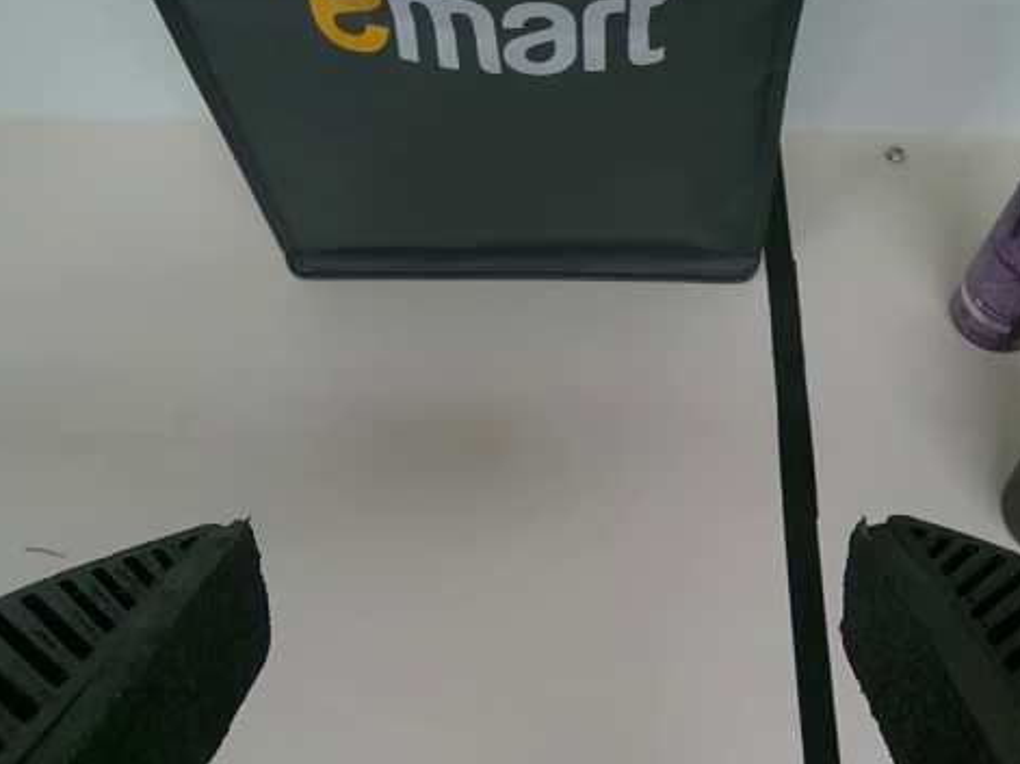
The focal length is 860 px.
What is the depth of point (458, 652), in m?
0.43
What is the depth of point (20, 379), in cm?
49.7
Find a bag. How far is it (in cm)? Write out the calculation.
Pixel: (510, 176)
Endpoints: (219, 126), (778, 126)
Size in the image = 778 - 219 = 559 px
Real size: about 27.8 cm
Depth = focal length * real size / size in the image = 860 * 27.8 / 559 = 42.8 cm
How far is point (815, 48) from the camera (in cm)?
53.4
